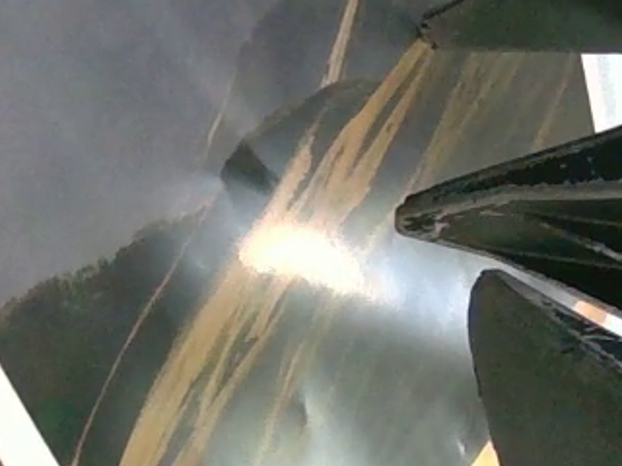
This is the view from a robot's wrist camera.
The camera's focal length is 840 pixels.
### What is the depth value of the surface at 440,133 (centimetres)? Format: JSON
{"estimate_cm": 29.9}

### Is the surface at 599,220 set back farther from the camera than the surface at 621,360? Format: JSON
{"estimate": true}

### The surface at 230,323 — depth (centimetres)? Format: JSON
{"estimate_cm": 23.6}

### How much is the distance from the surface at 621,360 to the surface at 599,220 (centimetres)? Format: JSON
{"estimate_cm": 11.7}

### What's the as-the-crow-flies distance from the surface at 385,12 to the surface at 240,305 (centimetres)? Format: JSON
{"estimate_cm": 10.2}

